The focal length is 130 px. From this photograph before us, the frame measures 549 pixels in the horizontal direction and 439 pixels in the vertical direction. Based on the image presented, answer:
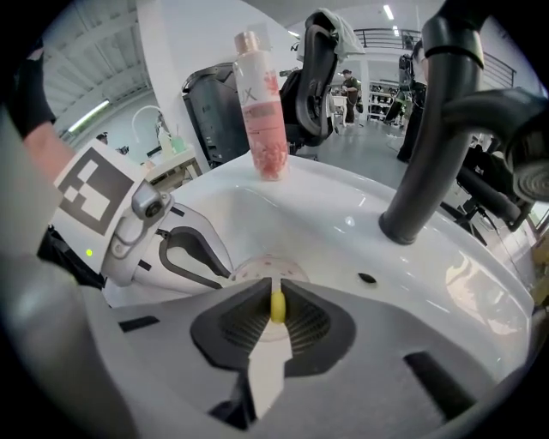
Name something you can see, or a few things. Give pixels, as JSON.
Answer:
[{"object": "cup", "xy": [264, 271]}]

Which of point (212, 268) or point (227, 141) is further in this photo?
point (227, 141)

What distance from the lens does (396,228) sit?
0.320 feet

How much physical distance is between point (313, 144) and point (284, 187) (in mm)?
791

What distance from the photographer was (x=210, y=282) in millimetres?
122

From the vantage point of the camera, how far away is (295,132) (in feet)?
2.420

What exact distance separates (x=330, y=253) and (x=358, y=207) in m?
0.065

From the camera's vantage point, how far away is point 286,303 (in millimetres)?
93

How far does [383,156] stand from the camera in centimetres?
139.7

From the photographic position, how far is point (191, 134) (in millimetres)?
1112

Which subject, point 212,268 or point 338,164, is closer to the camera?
point 212,268

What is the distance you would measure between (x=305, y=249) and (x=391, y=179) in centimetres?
146.6

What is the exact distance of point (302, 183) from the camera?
0.188 meters

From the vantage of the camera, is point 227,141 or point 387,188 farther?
point 227,141

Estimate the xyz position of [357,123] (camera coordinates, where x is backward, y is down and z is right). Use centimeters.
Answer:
(-303.2, -274.0, 241.2)

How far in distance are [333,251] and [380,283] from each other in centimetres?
5.8

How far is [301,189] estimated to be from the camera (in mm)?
179

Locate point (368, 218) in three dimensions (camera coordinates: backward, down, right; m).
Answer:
(-0.127, 0.005, 0.103)
